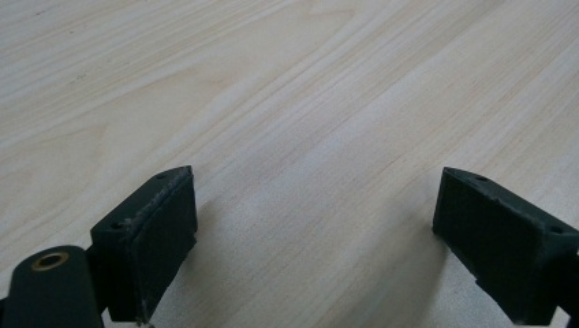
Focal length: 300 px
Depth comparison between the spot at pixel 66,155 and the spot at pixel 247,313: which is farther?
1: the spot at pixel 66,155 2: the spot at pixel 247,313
1
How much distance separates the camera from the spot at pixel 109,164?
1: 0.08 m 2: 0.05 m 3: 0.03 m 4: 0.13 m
4
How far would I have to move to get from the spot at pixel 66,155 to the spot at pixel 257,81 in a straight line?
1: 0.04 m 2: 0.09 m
2
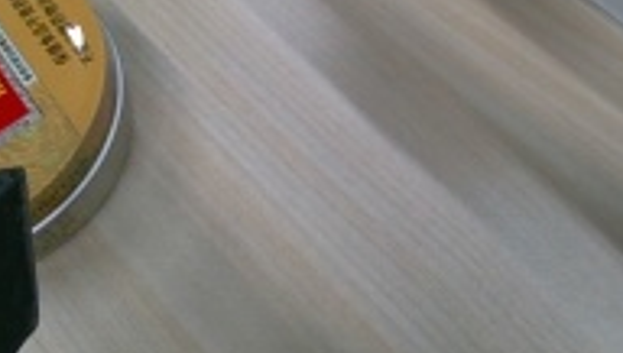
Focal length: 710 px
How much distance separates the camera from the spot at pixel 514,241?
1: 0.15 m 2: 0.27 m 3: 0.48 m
1
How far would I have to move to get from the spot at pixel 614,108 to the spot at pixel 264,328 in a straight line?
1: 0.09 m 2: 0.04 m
1
